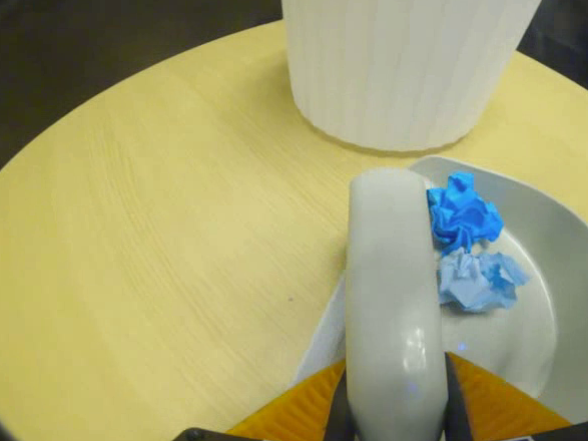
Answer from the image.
Measured from the camera, the white ribbed plastic garbage bin at (405, 13) is 12.8 cm away.
Measured from the camera, the spot at (522, 373) is 13.8 cm away.
Measured from the camera, the spot at (356, 424) is 10.0 cm away.
